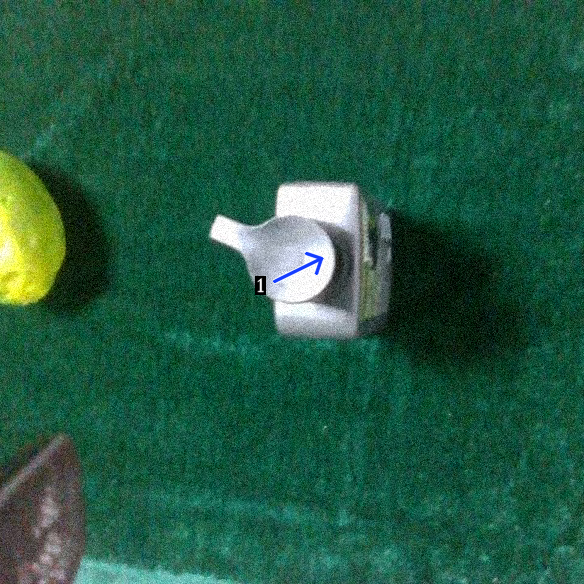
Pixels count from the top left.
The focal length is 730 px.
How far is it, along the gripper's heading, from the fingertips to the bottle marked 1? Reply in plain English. The fingertips would draw even with the bottle marked 1 after a forward move of 14.1 cm.
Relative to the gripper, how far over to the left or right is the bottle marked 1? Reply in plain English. For the fingers to line up with the bottle marked 1, the hand should shift 0.8 cm left.
